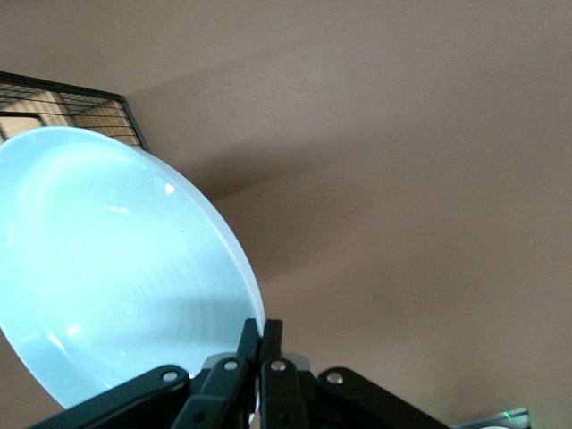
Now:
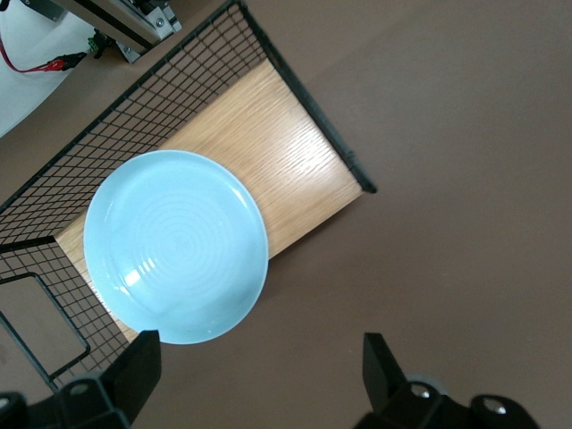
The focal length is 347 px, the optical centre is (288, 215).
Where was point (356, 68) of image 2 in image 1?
[185, 92]
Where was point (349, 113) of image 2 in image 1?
[172, 131]
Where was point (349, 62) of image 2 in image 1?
[181, 84]
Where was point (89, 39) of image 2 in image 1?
out of view
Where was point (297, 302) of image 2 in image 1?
hidden
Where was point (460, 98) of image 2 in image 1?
[268, 147]
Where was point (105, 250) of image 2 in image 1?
out of view
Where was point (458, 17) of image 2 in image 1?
[282, 76]
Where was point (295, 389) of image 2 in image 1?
hidden
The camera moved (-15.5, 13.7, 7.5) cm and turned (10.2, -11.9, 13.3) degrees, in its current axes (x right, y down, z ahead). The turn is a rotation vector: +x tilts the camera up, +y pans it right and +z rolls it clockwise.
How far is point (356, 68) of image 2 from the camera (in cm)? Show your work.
Same point in image 1: (185, 92)
Lens distortion: small
Without the rotation = (185, 92) rotated by (-10.2, 11.9, -13.3) degrees = (246, 178)
Disparity in x = 246 − 356 = -110 px
Pixels from centre = 246 − 288 = -42 px
Depth = (focal length × move right − pixels from centre × move ahead) / disparity = (347 × (-15.5) − (-42) × 7.5) / (-110) = (-5378.5 − (-315)) / (-110) = -5063.5 / (-110) = 46.0 cm
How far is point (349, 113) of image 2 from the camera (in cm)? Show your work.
Same point in image 1: (172, 131)
Lens distortion: small
Without the rotation = (172, 131) rotated by (-10.2, 11.9, -13.3) degrees = (241, 215)
Disparity in x = 241 − 349 = -108 px
Pixels from centre = 241 − 288 = -47 px
Depth = (focal length × move right − pixels from centre × move ahead) / disparity = (347 × (-15.5) − (-47) × 7.5) / (-108) = (-5378.5 − (-352.5)) / (-108) = -5026 / (-108) = 46.5 cm
